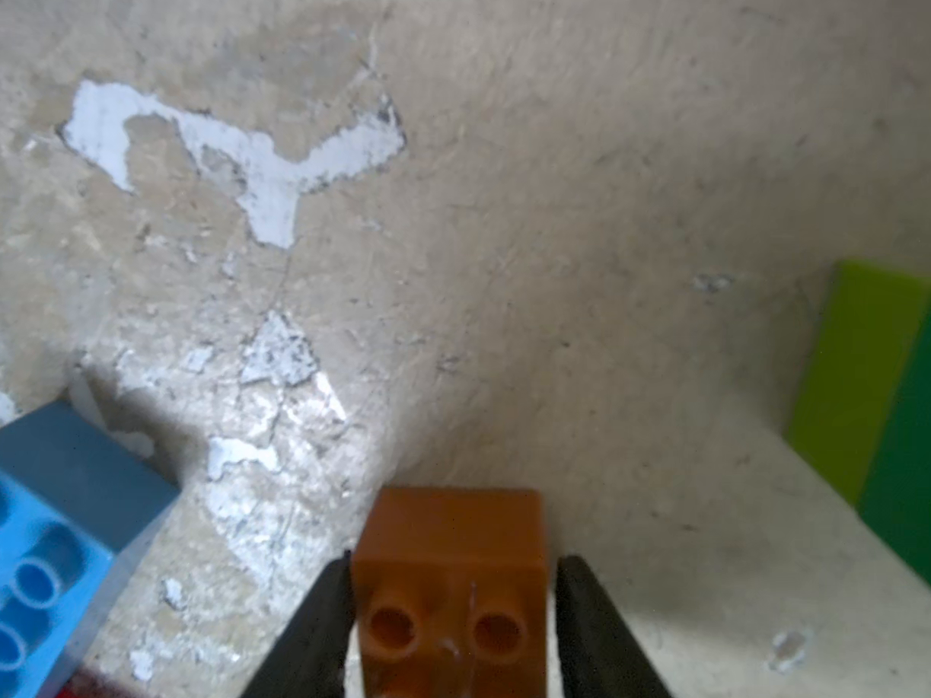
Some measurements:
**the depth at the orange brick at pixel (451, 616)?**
83 mm.

